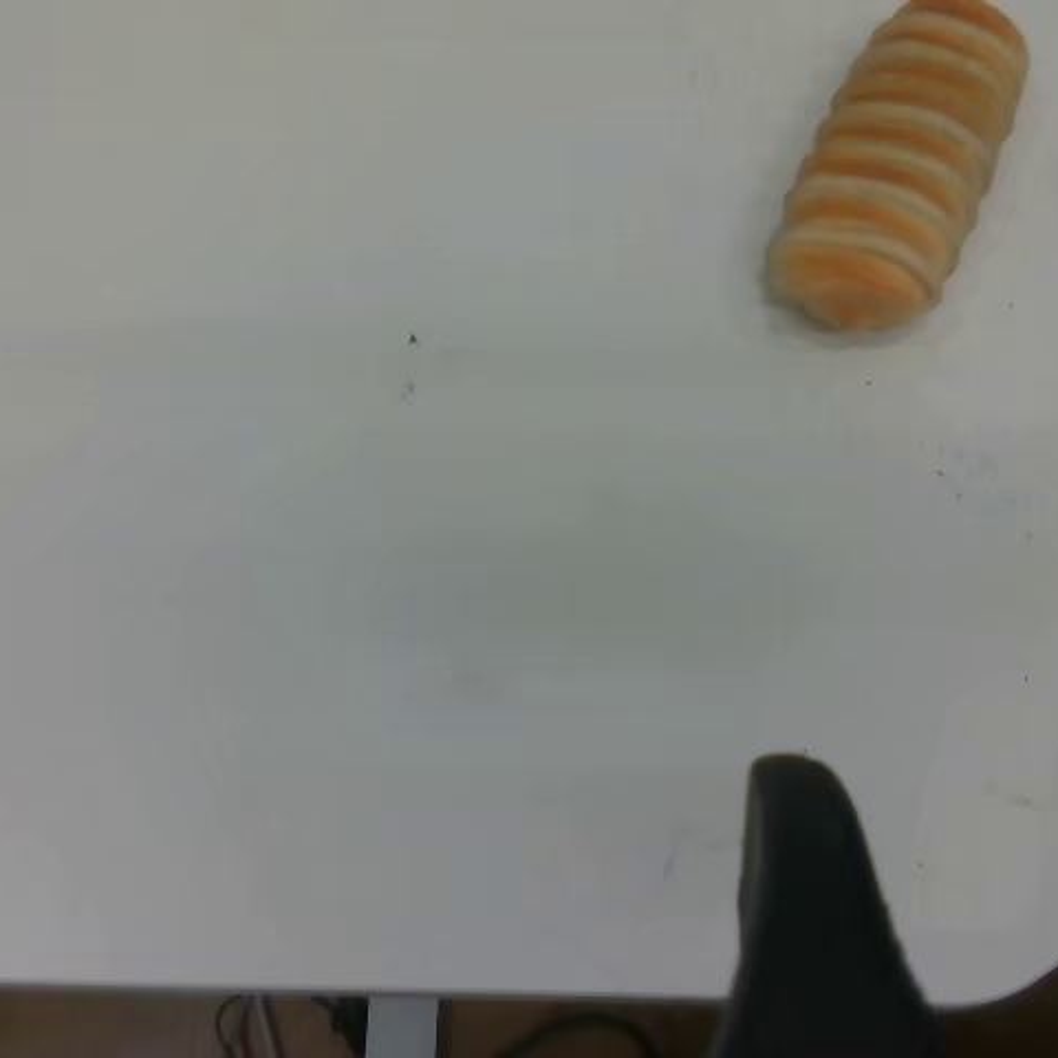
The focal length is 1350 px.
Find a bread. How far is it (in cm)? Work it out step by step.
Position in the image: (895, 166)
Endpoints: (820, 128), (982, 197)
Apparent span = sqrt((982 - 820)**2 + (197 - 128)**2) = 176 px
True span ~ 6.0 cm
Depth = focal length * true span / apparent span = 1350 * 6.0 / 176 = 46.0 cm
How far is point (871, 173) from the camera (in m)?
0.450
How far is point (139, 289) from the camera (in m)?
0.511
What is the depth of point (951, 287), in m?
0.484
